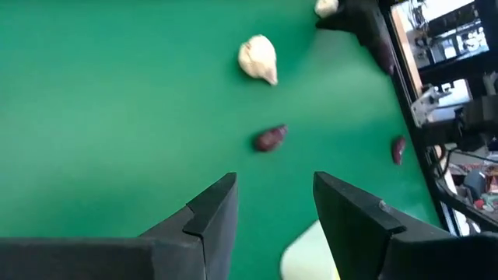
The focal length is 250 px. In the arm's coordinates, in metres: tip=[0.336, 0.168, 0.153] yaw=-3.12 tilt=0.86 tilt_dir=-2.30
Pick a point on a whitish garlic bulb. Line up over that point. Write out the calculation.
Whitish garlic bulb: pixel (257, 53)
Where the gripper would land: (156, 195)
Error right in the picture ≈ 0.084 m
Error up in the picture ≈ 0.157 m
Picture right, in the arm's axes = (cos(yaw), sin(yaw)) = (cos(-3.12), sin(-3.12)) = (-1.000, -0.022)
Picture up, in the arm's axes = (-sin(yaw), cos(yaw)) = (0.022, -1.000)
Move = error right × picture right + error up × picture up = 0.084 × (-1.000, -0.022) + 0.157 × (0.022, -1.000) = (-0.081, -0.159) m
Goal = tip + move = (0.336, 0.168) + (-0.081, -0.159) = (0.255, 0.009) m
Distance to move = √((-0.081)² + (-0.159)²) = 0.178 m
Lined up already (within 0.02 m)? 0.178 ≥ 0.02, so no
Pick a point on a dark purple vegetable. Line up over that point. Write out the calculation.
Dark purple vegetable: pixel (268, 141)
Where the gripper would land: (156, 195)
Error right in the picture ≈ 0.114 m
Error up in the picture ≈ 0.064 m
Picture right, in the arm's axes = (cos(yaw), sin(yaw)) = (cos(-3.12), sin(-3.12)) = (-1.000, -0.022)
Picture up, in the arm's axes = (-sin(yaw), cos(yaw)) = (0.022, -1.000)
Move = error right × picture right + error up × picture up = 0.114 × (-1.000, -0.022) + 0.064 × (0.022, -1.000) = (-0.113, -0.067) m
Goal = tip + move = (0.336, 0.168) + (-0.113, -0.067) = (0.223, 0.101) m
Distance to move = √((-0.113)² + (-0.067)²) = 0.131 m
Lined up already (within 0.02 m)? 0.131 ≥ 0.02, so no
